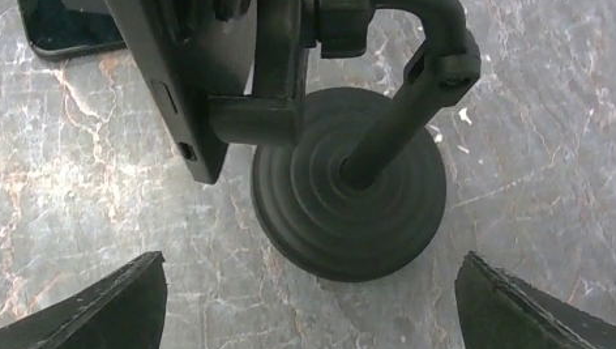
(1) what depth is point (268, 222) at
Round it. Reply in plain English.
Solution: The depth is 0.31 m.
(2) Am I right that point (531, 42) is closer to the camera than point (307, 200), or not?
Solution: no
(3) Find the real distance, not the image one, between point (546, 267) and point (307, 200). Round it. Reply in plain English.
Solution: My estimate is 0.15 m.
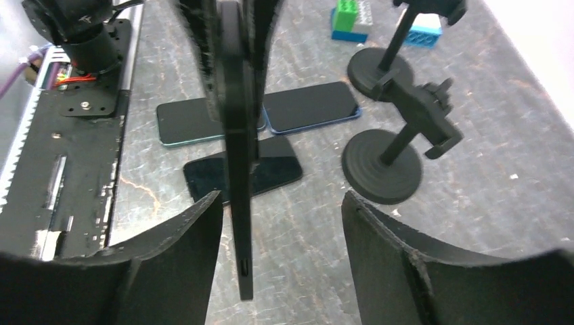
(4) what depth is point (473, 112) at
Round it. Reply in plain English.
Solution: The depth is 0.48 m.
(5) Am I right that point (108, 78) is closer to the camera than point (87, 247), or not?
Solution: no
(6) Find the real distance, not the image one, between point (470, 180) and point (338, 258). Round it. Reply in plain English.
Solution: My estimate is 0.23 m.
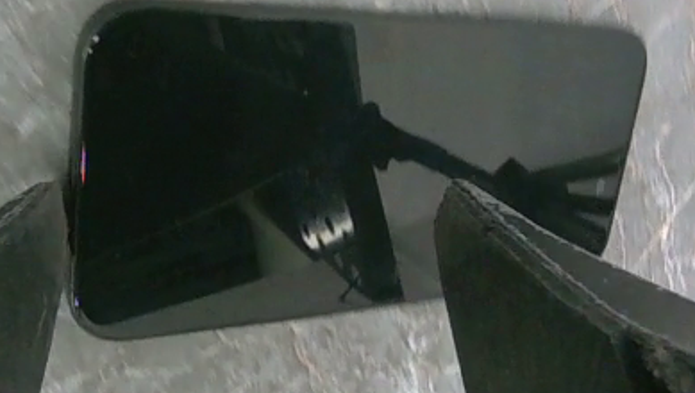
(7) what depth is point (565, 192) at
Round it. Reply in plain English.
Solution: The depth is 0.22 m.
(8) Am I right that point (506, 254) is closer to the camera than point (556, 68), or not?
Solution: yes
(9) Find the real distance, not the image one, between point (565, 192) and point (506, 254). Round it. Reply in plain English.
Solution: My estimate is 0.12 m.
